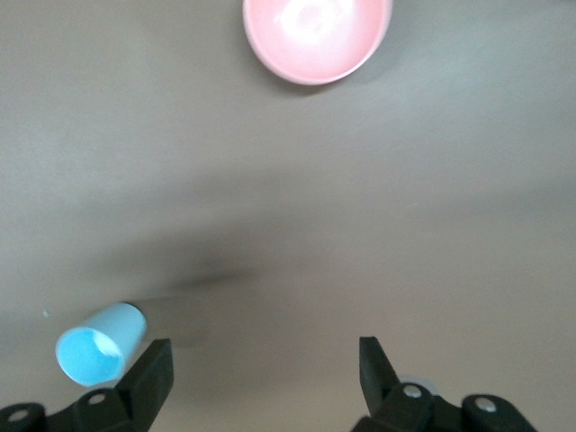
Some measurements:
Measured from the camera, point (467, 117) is 38.9 cm away.
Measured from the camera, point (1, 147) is 42.7 cm away.
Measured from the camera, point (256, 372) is 48.4 cm away.
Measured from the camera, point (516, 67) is 37.4 cm away.
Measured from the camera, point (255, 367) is 48.3 cm away.
